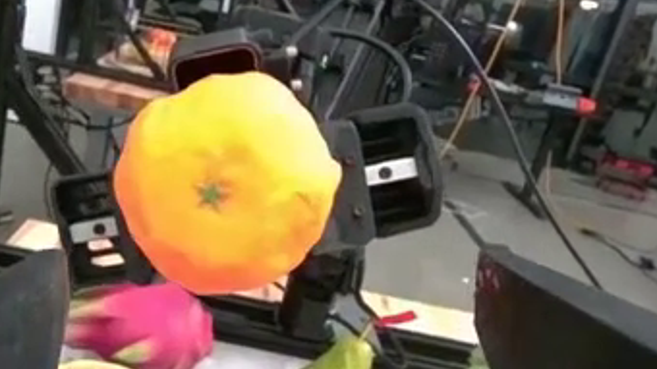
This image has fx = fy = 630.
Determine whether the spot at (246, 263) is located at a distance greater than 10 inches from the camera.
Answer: No.
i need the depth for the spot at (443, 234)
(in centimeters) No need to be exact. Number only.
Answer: 359
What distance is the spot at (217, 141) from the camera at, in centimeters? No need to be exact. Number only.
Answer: 18
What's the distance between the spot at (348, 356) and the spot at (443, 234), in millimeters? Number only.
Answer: 3108
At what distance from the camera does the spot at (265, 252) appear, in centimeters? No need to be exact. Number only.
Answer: 19
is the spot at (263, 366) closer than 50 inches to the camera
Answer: Yes.
